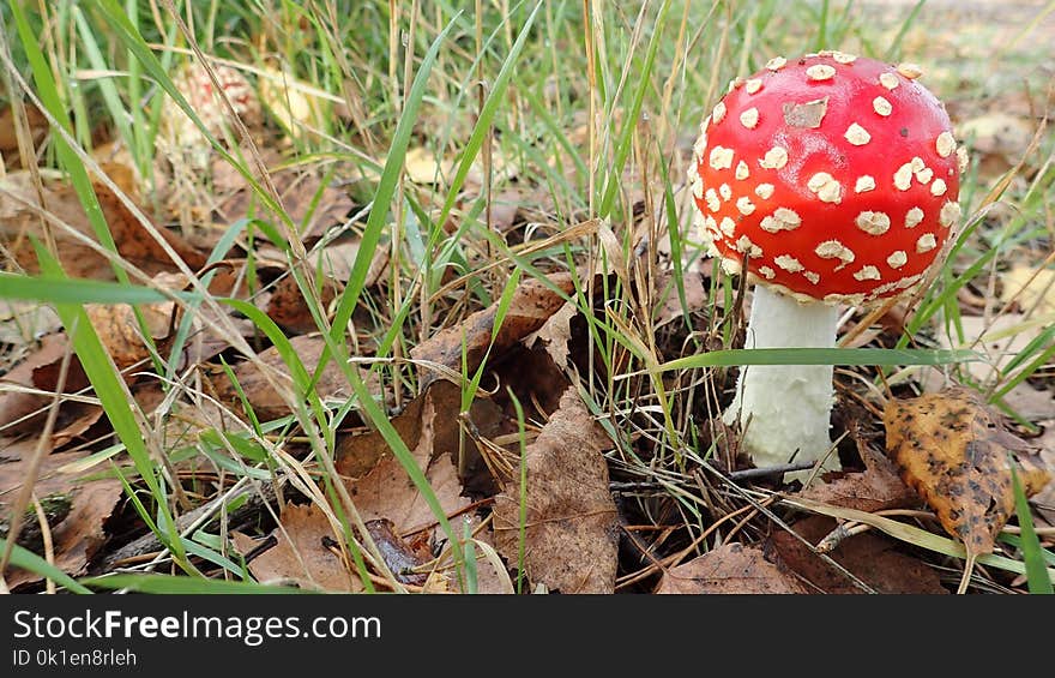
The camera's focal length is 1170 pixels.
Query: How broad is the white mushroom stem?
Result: ~2.7 cm
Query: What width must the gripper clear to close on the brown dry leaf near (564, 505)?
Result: ~3.0 cm
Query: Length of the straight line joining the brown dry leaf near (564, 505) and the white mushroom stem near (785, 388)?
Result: ~8.6 cm
